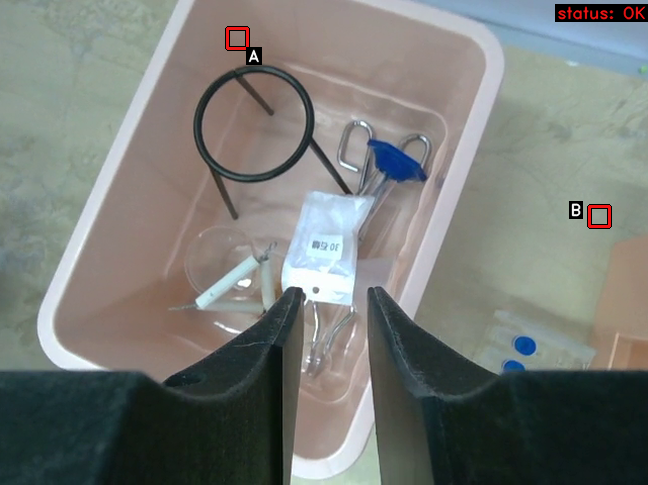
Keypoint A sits 33 centimetres from the camera.
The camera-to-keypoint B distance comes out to 38 centimetres.
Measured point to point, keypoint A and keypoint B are 34 centimetres apart.
